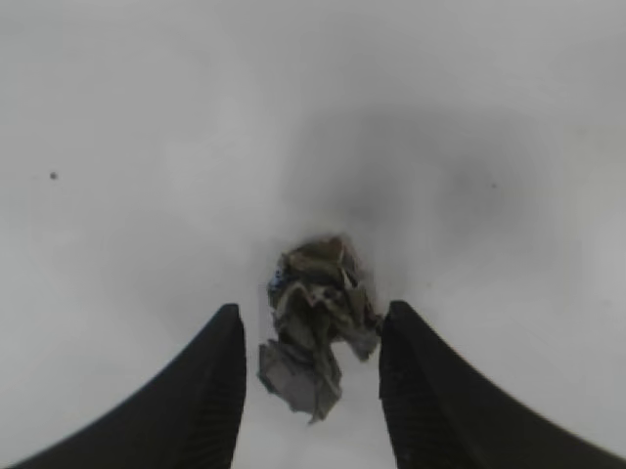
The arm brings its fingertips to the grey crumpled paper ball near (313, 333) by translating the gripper 0.0 inches to the right, 0.0 inches down and 0.2 inches back.
